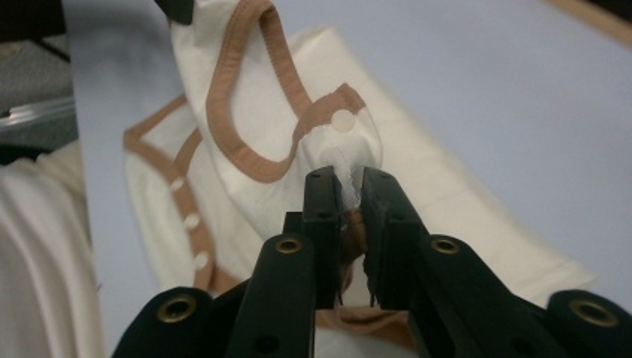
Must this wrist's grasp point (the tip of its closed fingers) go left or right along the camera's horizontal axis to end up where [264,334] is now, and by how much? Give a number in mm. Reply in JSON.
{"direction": "left", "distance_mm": 17}

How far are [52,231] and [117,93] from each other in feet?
0.372

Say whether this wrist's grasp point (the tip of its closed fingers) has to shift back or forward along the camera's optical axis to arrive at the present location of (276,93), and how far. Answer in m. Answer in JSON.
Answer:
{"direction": "forward", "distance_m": 0.054}

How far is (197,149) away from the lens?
8.86 inches

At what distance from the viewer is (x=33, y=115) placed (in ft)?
3.505

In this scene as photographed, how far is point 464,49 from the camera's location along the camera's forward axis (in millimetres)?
314

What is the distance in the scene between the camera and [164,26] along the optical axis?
1.036ft

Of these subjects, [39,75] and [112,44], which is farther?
[39,75]

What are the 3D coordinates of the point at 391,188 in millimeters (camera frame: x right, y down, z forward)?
(21, 3, 91)

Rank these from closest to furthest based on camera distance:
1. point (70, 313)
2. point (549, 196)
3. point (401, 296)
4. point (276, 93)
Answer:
point (401, 296) → point (276, 93) → point (70, 313) → point (549, 196)

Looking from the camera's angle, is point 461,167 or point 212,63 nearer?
point 212,63

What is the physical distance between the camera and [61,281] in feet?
0.664

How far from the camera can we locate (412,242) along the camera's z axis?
75 millimetres

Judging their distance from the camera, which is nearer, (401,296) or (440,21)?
(401,296)

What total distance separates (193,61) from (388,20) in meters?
0.243

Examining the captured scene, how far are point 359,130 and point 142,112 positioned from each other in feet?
0.691

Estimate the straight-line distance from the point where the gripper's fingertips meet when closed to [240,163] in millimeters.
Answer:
63

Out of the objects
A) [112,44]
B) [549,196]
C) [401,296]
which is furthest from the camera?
[112,44]

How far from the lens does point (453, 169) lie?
0.736 feet

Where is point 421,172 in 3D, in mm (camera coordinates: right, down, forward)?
(72, -4, 221)

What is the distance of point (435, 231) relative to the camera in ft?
0.640

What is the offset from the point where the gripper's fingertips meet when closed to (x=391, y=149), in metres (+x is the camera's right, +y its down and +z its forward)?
(0.045, -0.027, 0.120)

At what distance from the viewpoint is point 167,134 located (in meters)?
0.233

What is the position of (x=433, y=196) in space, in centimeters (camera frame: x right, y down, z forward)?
(7.6, 1.1, 21.0)

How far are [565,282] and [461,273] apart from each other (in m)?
0.169

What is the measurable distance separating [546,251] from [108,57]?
0.366 meters

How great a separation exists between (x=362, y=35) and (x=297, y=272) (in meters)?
0.308
